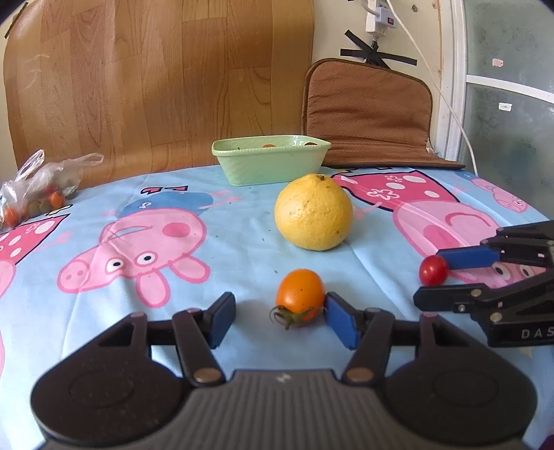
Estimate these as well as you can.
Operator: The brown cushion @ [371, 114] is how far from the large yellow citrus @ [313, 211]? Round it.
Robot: 48cm
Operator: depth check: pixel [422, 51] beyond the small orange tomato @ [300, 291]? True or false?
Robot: true
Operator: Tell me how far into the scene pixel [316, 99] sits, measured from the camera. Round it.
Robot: 51cm
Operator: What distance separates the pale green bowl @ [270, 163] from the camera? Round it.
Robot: 34cm
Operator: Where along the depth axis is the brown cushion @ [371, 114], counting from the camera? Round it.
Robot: 54cm
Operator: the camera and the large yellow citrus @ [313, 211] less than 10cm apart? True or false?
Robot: false
